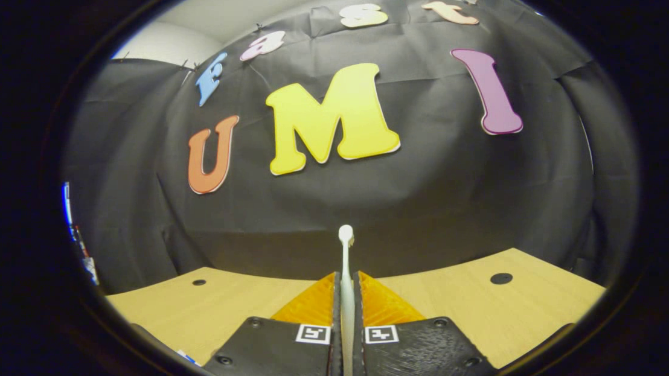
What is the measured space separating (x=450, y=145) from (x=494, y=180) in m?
0.148

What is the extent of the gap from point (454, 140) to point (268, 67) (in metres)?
0.681

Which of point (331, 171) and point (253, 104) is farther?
point (253, 104)

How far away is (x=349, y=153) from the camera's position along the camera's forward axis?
17.93 inches

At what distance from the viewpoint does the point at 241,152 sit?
22.03 inches

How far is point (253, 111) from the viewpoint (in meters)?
0.564

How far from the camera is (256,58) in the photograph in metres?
0.589

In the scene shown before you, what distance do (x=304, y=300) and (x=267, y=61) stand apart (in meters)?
0.830

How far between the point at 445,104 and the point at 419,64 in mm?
173

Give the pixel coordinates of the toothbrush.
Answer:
[345, 269]

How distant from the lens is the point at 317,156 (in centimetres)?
48.2

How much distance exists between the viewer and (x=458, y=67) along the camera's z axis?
34.2cm

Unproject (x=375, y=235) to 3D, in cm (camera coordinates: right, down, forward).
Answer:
(9.6, 12.7, 43.4)

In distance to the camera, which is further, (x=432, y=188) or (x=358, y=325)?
(x=432, y=188)

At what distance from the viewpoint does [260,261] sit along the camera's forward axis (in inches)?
20.41

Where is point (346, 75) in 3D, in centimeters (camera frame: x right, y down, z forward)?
(2.6, -36.7, 47.1)

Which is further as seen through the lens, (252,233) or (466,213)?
(252,233)

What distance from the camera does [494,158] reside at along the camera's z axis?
33.7 cm
